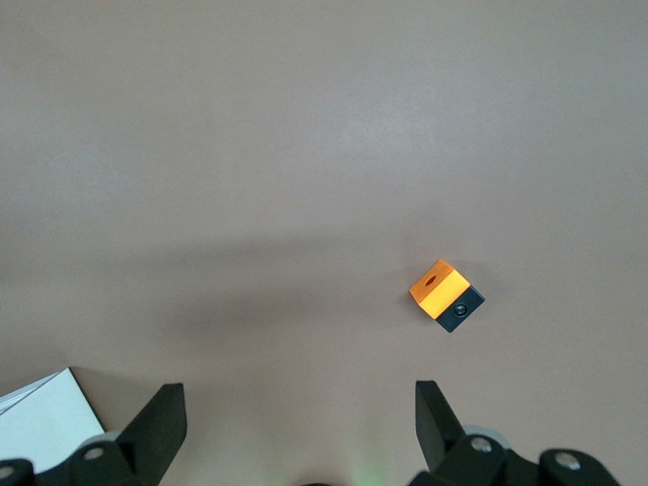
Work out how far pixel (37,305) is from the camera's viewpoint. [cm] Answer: approximately 64.5 centimeters
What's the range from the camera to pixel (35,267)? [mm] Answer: approximately 633 millimeters
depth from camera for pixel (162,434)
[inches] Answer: approximately 5.1 inches
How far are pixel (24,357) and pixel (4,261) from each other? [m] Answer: approximately 0.168 meters
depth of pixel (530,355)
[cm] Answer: approximately 64.2 centimeters
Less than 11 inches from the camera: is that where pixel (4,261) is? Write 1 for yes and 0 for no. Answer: 0
